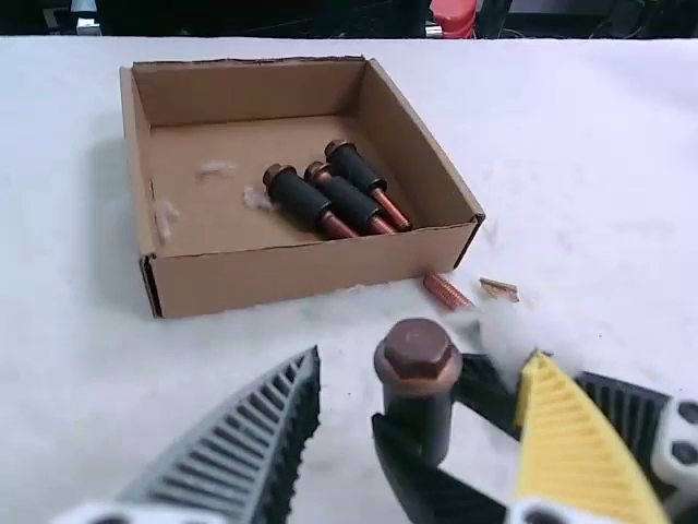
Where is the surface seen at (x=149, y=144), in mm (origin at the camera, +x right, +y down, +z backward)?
(-119, -71, -294)

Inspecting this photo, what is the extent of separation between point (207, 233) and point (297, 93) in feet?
0.40

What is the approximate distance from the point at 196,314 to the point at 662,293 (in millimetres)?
249

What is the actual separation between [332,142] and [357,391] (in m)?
0.15

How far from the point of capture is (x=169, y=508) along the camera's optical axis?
7.6 cm

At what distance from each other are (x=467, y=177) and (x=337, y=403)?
0.588 feet

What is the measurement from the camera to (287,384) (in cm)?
10.8

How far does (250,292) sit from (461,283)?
110 millimetres

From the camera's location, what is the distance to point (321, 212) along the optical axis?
0.26m

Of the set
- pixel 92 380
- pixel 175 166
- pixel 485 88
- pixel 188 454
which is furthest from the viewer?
pixel 485 88

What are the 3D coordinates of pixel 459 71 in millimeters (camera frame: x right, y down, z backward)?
(92, -160, -411)

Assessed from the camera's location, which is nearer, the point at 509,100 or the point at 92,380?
the point at 92,380

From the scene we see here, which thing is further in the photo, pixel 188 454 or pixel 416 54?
pixel 416 54

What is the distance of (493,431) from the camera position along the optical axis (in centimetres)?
20.9

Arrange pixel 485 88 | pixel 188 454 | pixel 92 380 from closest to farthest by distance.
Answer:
pixel 188 454 → pixel 92 380 → pixel 485 88

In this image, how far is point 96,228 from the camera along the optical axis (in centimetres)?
25.3

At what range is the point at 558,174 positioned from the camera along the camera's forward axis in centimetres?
33.4

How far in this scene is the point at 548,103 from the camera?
15.55 inches

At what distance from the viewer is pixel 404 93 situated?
14.79 inches

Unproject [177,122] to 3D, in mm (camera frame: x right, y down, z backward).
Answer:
(-108, -88, -310)

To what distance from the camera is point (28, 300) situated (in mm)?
222

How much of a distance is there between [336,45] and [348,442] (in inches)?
13.10

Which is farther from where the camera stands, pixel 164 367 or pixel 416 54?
pixel 416 54
